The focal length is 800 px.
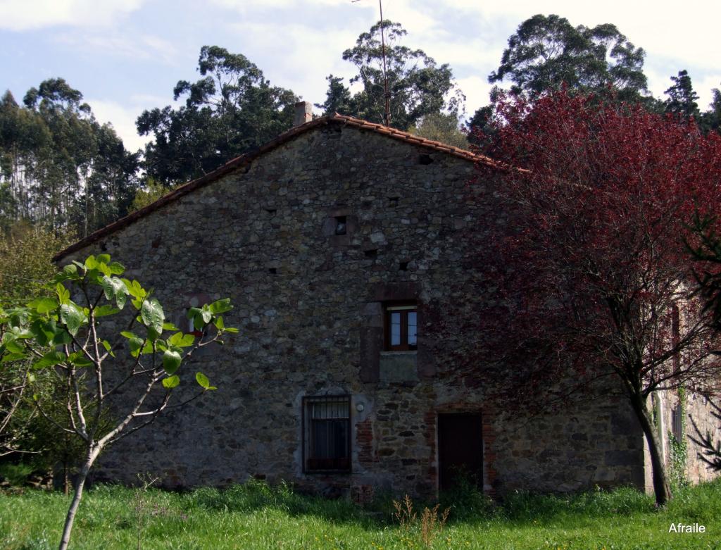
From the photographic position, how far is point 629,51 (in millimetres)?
41344

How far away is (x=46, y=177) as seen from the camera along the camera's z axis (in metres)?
48.2

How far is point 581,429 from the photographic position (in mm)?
12797

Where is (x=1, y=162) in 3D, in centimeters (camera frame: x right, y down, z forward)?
(-2144, -672, 4759)

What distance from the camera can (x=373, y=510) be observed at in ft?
43.0

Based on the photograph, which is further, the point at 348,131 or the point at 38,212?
the point at 38,212

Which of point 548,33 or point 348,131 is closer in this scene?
point 348,131

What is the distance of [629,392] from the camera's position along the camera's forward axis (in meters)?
12.0

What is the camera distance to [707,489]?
45.2 feet

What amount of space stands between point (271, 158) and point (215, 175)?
1.15m

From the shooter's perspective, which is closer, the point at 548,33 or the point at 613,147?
the point at 613,147

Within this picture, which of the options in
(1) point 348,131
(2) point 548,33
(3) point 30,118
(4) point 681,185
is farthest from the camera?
(3) point 30,118

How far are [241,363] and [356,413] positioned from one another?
2.45m

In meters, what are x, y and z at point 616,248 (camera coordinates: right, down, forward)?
(3.67, -0.37, 11.44)

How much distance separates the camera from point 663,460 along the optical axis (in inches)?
481

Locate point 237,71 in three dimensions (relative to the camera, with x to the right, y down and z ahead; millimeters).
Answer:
(-6770, -11211, 43969)

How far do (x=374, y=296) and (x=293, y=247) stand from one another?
1897 mm

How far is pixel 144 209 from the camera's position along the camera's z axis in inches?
622

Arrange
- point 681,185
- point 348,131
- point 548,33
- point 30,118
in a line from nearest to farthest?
point 681,185, point 348,131, point 548,33, point 30,118

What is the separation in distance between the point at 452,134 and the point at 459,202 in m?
28.5

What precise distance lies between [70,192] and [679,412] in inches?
1611

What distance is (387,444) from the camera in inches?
544

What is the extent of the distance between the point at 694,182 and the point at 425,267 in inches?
184
